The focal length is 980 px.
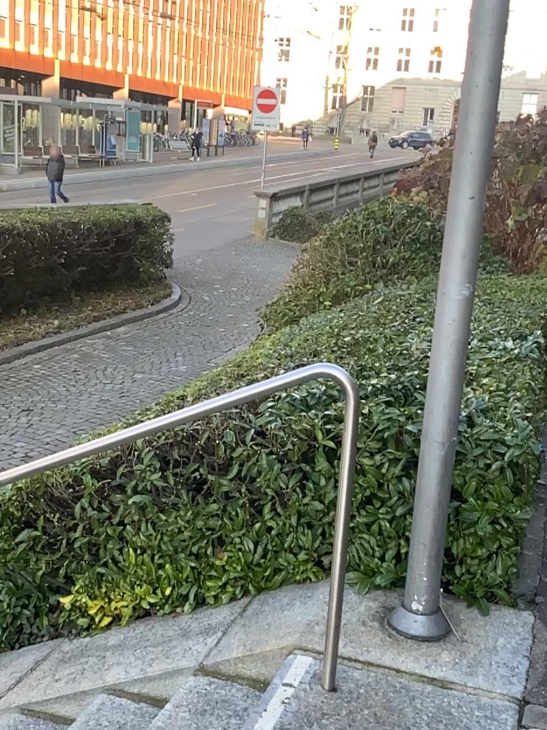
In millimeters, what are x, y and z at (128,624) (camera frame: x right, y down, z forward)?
(-574, 1034, 3874)

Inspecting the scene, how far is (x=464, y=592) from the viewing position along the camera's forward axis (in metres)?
3.46

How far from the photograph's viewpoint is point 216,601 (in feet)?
12.5

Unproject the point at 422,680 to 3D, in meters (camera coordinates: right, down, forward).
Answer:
(0.46, 0.96, 2.96)

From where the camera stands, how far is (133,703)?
318 centimetres

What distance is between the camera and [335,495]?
2.66m

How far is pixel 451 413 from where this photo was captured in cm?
318

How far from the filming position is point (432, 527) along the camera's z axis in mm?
3196

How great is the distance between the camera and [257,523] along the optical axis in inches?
150

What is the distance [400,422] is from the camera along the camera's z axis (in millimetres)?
4147

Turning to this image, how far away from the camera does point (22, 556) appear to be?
167 inches

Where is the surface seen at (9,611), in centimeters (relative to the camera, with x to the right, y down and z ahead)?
(-114, 107, 422)
